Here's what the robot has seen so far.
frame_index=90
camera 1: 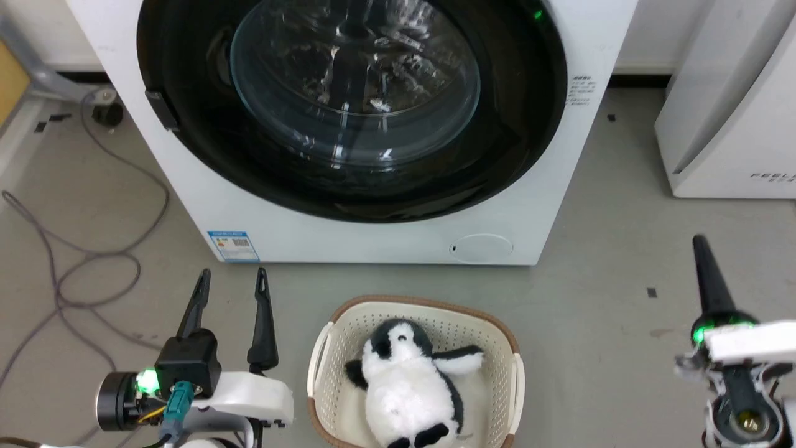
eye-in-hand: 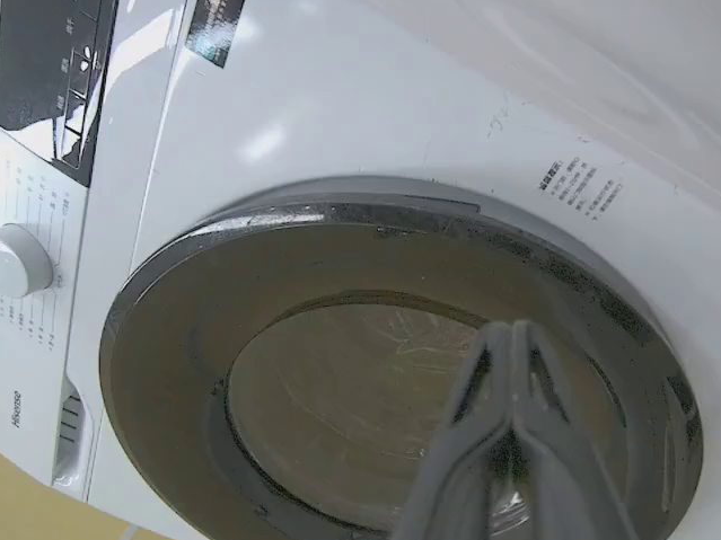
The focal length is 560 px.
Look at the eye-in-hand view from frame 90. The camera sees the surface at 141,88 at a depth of 15.4 inches.
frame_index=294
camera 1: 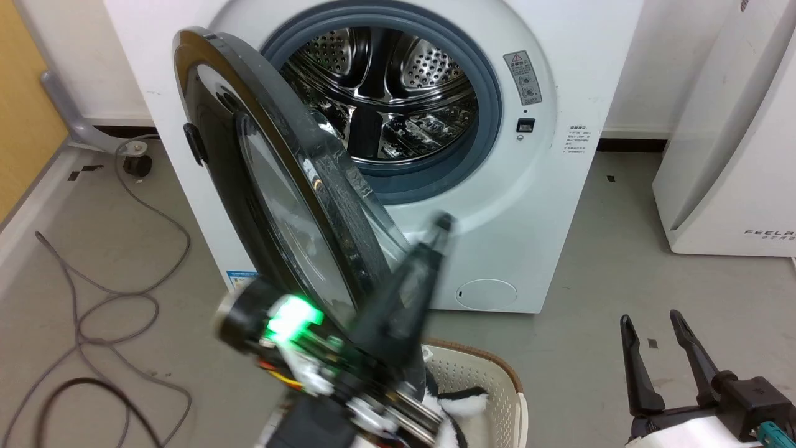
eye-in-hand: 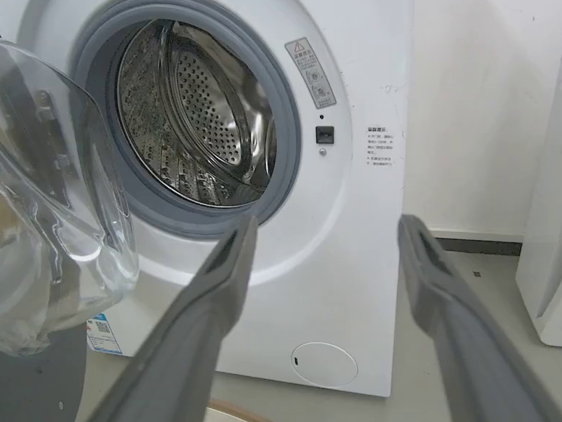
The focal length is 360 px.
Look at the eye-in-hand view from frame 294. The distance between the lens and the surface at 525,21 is 26.9 inches.
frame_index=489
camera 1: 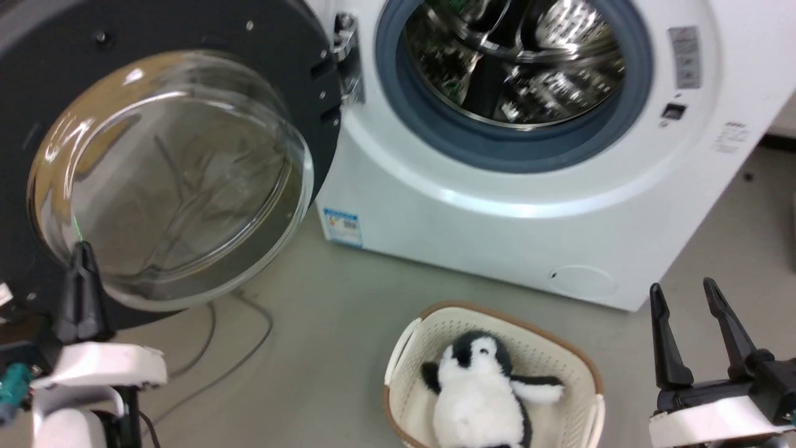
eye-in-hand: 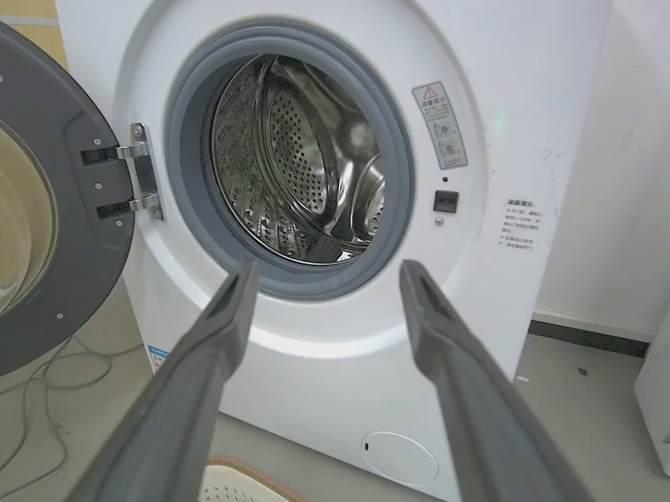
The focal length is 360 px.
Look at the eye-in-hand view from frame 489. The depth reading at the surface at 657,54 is 23.7 inches.
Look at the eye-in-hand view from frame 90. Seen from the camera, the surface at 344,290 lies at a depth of 15.7 inches.
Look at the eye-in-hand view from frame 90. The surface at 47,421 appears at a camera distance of 24.5 inches.
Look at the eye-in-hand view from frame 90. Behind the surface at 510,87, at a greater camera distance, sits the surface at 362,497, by 10.4 inches.
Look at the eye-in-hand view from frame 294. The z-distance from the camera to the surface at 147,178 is 24.8 inches.
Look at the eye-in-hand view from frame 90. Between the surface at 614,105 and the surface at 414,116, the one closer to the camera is the surface at 414,116.
